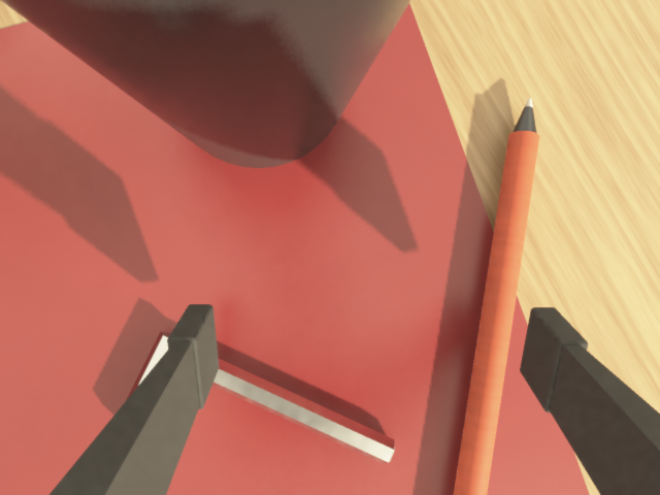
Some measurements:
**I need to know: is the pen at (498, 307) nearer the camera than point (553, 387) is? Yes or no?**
no

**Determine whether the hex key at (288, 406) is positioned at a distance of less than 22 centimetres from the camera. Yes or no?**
yes

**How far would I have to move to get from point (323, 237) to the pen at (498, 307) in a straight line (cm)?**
6 centimetres

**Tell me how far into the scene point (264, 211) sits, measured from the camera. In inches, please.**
5 inches

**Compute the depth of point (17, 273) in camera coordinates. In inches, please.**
5 inches

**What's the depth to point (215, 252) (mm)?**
136 millimetres

